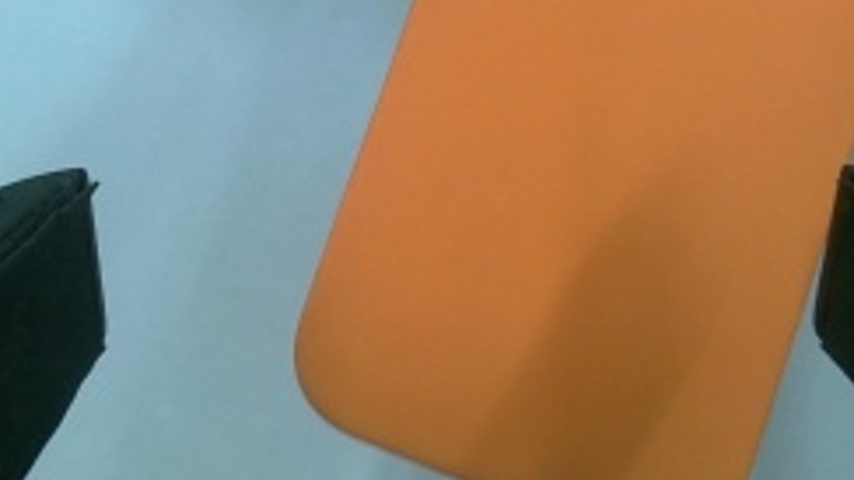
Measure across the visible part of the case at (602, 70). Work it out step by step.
Real size: about 7.4 cm
Edge pixels: (415, 8), (850, 153)
Apparent size = sqrt((850 - 415)^2 + (153 - 8)^2) = 459 px
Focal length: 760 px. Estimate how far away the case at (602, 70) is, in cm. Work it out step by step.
Depth = focal length * real size / apparent size = 760 * 7.4 / 459 = 12.3 cm
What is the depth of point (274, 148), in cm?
25.5
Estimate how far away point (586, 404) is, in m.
0.122
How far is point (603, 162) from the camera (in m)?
0.124
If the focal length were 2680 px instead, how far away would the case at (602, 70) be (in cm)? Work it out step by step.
Depth = focal length * real size / apparent size = 2680 * 7.4 / 459 = 43.2 cm
